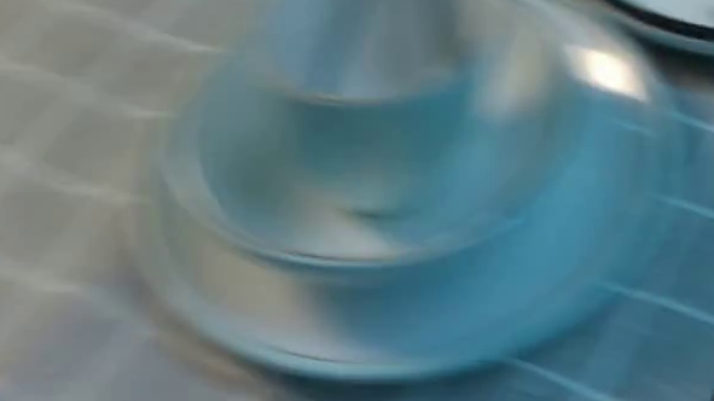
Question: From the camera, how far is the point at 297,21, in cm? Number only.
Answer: 34.3

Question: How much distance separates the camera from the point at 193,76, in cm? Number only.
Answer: 43.2

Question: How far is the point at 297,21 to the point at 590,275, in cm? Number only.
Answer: 12.1

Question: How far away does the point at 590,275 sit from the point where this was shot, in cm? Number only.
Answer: 33.5

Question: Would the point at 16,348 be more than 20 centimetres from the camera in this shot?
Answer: Yes.

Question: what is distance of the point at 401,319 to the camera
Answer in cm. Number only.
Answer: 33.8

